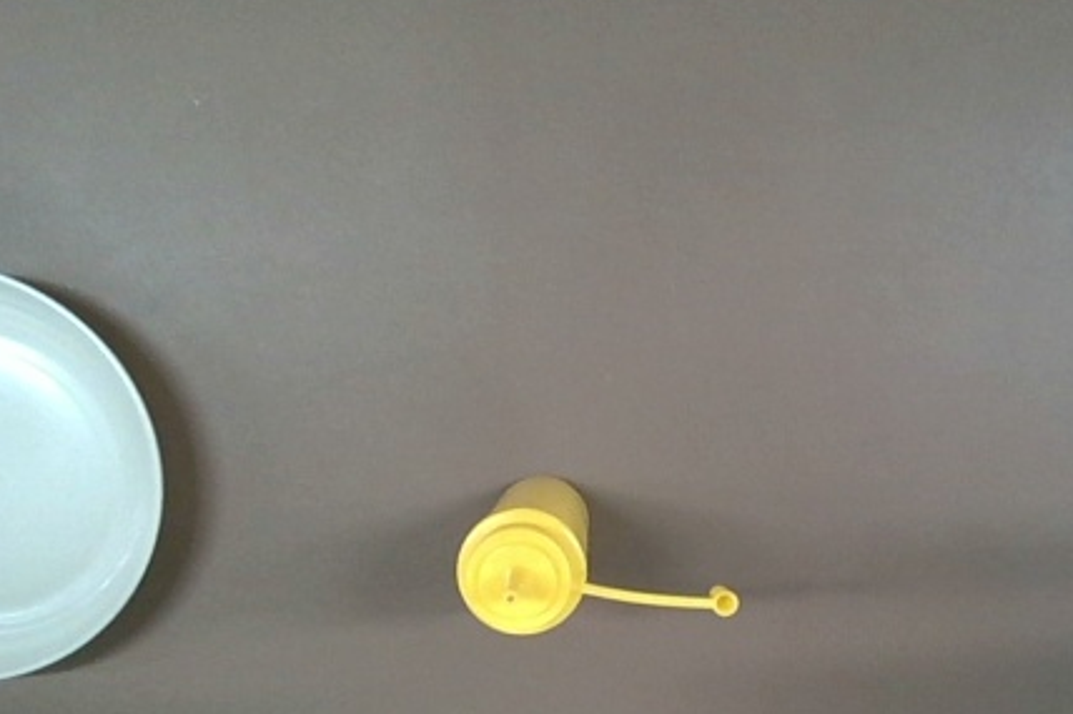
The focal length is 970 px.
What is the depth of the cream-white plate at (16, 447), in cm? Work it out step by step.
Actual span ≈ 18.7 cm
Edge pixels: (18, 284), (18, 675)
Span in the image = 675 - 284 = 391 px
Depth = focal length · actual span / span in the image = 970 · 18.7 / 391 = 46.4 cm
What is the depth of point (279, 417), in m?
0.479
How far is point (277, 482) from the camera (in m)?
0.483
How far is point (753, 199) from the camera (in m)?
0.480
